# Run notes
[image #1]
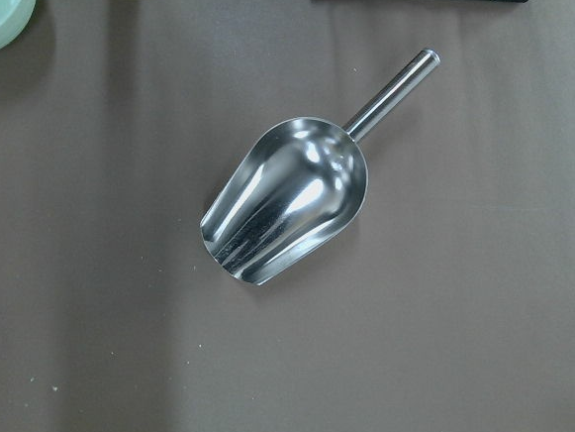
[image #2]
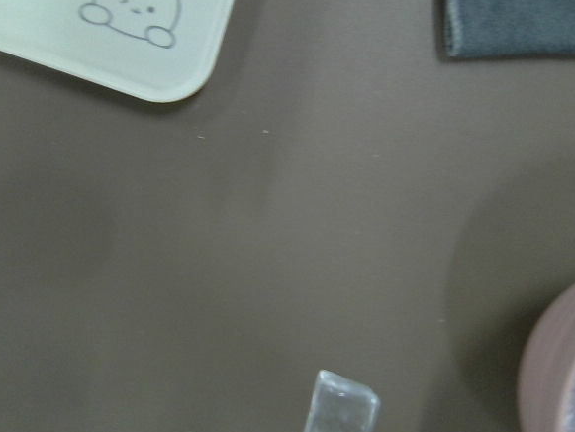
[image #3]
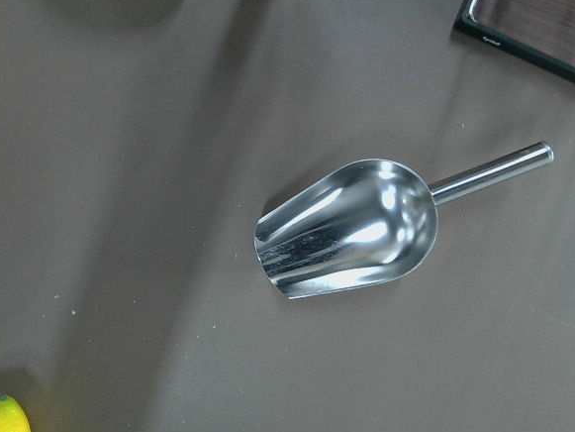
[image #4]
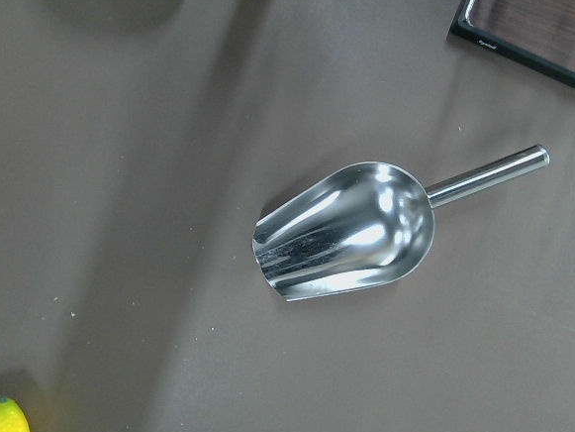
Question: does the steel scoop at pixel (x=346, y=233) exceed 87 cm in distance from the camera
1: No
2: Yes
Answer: 1

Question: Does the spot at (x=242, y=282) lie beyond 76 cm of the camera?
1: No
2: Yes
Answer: 1

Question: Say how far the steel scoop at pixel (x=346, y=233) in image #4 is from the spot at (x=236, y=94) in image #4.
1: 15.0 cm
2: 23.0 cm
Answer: 1

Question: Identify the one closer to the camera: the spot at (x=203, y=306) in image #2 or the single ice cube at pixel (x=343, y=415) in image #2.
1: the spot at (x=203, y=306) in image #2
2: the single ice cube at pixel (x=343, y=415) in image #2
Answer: 2

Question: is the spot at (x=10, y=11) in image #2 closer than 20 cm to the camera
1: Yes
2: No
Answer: 2

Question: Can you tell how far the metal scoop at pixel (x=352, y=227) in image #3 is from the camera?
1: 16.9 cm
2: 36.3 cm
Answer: 2

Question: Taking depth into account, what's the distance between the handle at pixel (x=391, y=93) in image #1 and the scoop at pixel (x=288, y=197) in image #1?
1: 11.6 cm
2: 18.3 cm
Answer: 1

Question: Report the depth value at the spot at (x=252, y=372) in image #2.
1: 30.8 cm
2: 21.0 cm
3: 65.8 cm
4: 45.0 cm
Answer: 1

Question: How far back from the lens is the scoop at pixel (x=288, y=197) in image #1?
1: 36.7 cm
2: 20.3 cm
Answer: 1

